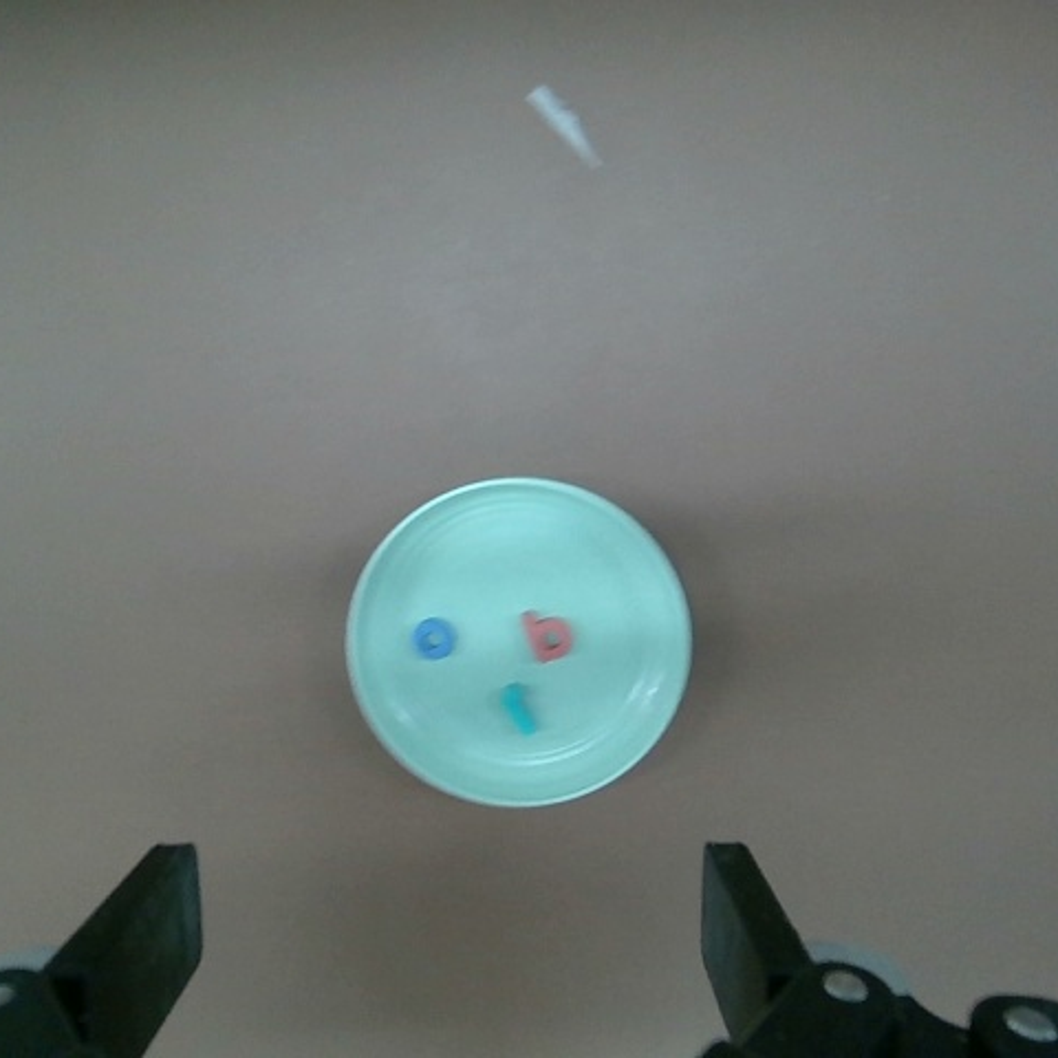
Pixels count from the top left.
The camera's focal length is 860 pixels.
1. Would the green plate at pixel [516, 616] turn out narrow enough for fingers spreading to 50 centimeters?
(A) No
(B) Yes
(B) Yes
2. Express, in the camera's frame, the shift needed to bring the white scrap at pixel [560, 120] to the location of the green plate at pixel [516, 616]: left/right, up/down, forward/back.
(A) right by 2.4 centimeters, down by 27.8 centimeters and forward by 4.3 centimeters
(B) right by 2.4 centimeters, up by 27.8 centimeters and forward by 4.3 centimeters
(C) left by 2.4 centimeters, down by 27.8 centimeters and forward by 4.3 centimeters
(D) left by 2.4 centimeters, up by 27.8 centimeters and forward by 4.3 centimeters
(C) left by 2.4 centimeters, down by 27.8 centimeters and forward by 4.3 centimeters
